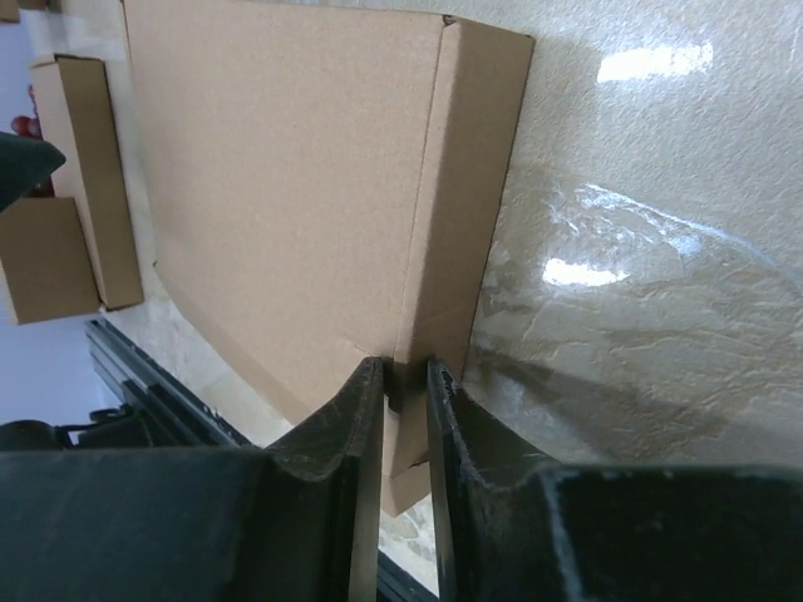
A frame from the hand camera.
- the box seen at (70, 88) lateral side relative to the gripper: left
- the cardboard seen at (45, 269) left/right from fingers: left by 31 cm
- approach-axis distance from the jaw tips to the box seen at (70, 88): 28 cm
